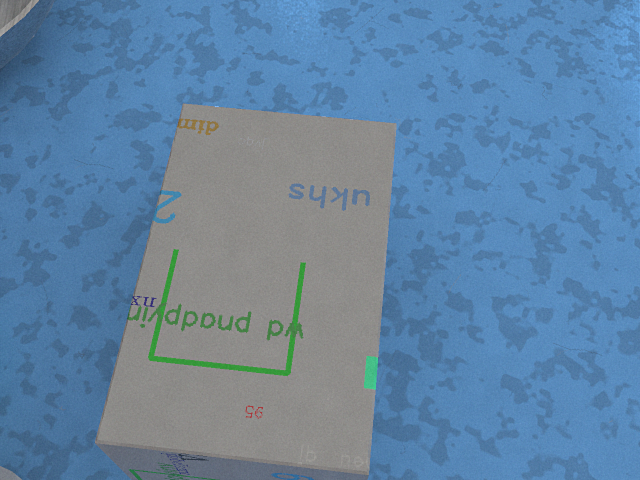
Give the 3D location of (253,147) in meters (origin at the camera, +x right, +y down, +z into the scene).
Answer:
(-0.024, -0.033, 0.271)

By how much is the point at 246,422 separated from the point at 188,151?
0.102 m

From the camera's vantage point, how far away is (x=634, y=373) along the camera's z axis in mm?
296

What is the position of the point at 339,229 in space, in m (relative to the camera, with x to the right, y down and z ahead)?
(0.007, -0.004, 0.254)

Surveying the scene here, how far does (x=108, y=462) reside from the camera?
0.278m

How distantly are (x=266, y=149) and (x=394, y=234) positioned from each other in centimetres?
8.2

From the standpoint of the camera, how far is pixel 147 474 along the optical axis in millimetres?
252

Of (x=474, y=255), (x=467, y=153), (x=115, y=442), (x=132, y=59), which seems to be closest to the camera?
(x=115, y=442)

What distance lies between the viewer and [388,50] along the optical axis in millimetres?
379

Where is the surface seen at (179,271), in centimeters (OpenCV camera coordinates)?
(-4.6, 1.0, 24.6)

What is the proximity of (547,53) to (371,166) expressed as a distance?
0.163 m

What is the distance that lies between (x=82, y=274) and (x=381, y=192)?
13.7cm

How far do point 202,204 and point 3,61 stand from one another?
144 millimetres

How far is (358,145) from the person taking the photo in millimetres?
271

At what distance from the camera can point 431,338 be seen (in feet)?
0.994

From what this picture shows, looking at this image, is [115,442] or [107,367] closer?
[115,442]

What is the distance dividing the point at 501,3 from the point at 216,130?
20.0cm

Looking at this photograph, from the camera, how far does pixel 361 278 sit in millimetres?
245

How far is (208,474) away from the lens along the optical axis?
24.0 cm

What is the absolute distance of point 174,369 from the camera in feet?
0.753

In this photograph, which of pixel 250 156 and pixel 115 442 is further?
pixel 250 156

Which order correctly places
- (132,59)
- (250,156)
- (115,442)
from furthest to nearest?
(132,59)
(250,156)
(115,442)

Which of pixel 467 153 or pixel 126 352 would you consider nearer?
pixel 126 352
